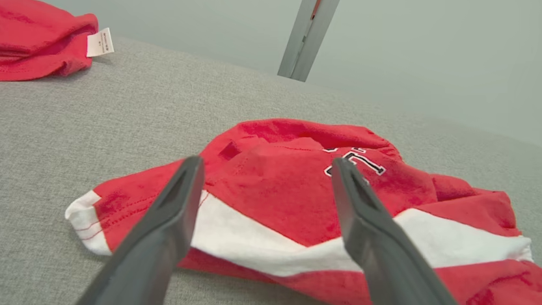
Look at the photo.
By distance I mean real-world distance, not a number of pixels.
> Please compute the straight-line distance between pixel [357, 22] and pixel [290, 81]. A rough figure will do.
37 centimeters.
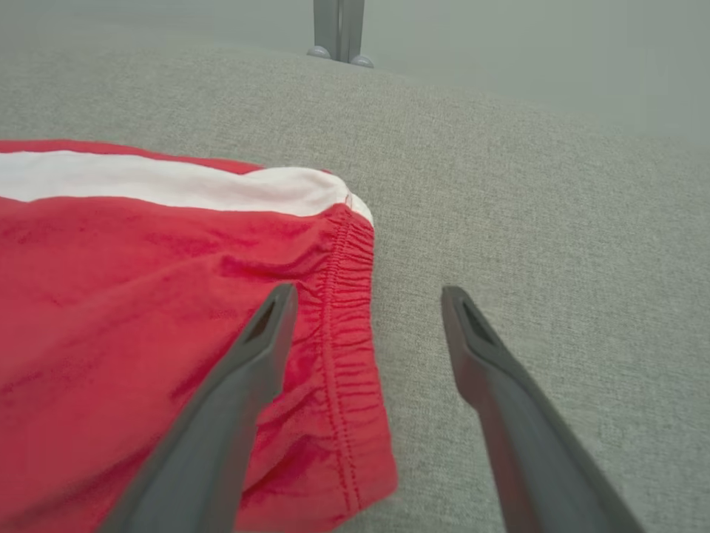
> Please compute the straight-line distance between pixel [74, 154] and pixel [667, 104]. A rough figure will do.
75 centimeters.
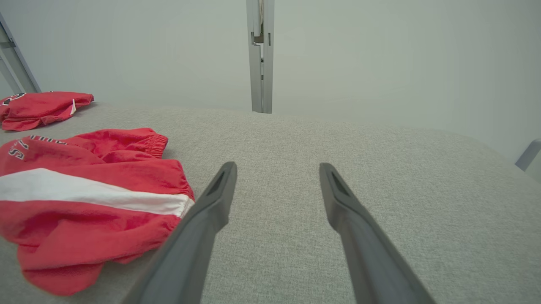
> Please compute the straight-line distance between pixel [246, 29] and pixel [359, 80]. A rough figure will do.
39 centimeters.
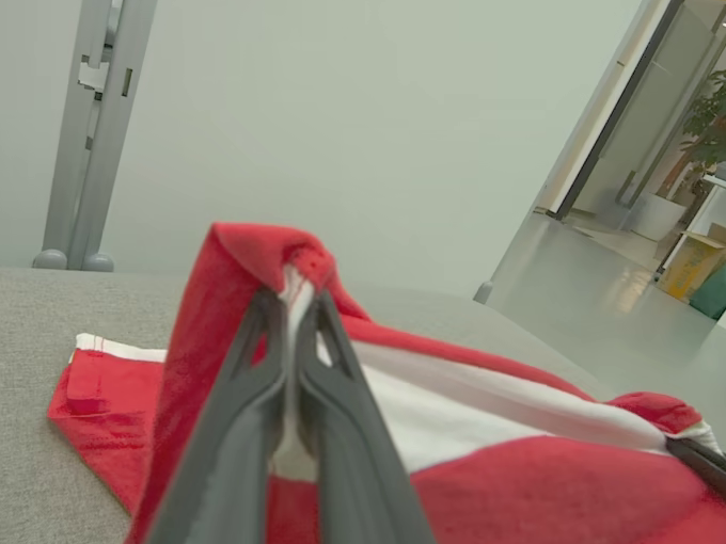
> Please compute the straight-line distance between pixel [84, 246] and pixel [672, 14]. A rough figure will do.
455 centimeters.
